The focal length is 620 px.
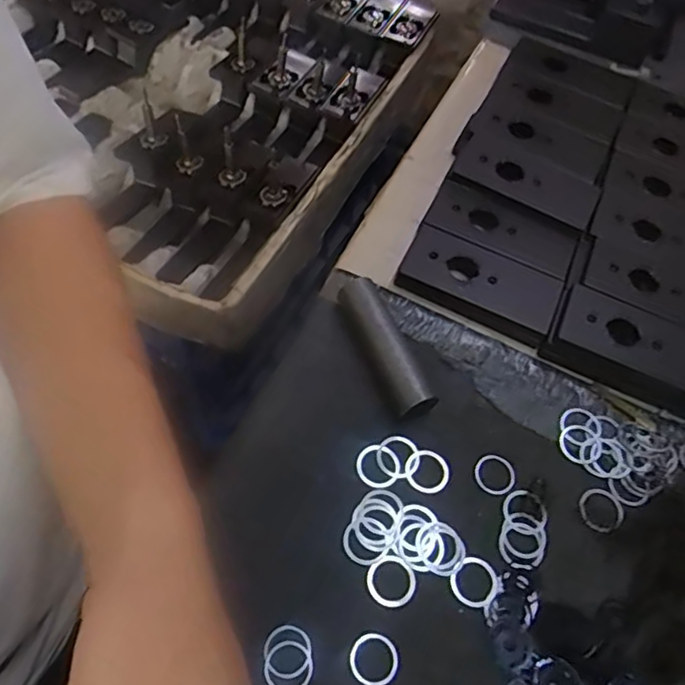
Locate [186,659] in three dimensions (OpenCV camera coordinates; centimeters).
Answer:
(-5.3, 10.7, 20.8)

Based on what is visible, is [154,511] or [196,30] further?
[196,30]

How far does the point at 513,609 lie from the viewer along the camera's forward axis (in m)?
0.326

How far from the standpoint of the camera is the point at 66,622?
1.399 ft

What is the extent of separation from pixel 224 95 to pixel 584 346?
0.564 metres

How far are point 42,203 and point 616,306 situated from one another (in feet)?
1.169

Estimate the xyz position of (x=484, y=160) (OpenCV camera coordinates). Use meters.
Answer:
(0.106, -0.136, 0.462)

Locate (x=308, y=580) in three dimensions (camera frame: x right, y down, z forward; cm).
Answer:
(-1.8, 12.6, 32.7)

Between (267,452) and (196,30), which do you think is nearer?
(267,452)

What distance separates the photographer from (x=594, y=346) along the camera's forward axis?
0.387 meters

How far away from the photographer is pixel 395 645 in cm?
31.1

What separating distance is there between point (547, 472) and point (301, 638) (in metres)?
0.170

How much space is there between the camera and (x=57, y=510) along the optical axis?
1.125 ft

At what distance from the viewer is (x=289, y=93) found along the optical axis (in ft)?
2.381

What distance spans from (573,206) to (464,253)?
0.095 meters

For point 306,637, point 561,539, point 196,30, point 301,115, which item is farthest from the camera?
point 196,30

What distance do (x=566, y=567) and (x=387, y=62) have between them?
0.684 metres

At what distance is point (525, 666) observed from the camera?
0.311 meters

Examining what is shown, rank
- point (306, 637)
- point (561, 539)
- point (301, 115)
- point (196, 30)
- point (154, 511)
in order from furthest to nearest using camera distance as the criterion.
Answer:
point (196, 30) > point (301, 115) > point (561, 539) > point (306, 637) > point (154, 511)

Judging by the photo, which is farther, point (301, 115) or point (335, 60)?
point (335, 60)

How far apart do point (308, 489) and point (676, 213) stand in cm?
33.7

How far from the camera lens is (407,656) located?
12.17 inches

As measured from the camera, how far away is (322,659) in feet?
1.005
